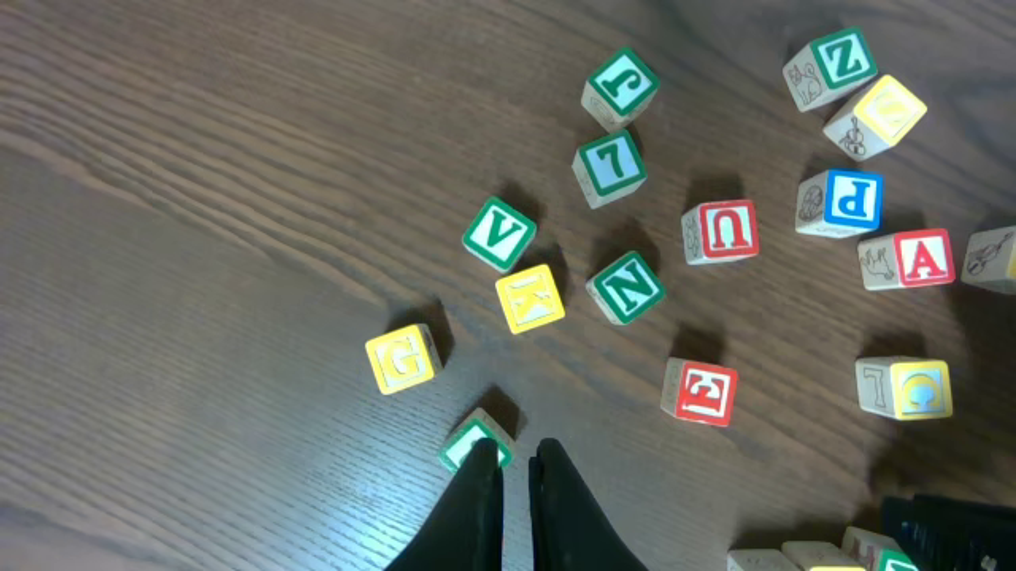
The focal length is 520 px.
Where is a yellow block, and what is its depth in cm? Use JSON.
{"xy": [527, 291], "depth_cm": 27.3}
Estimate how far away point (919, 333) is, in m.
0.298
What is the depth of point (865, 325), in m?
0.299
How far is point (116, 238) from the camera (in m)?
0.310
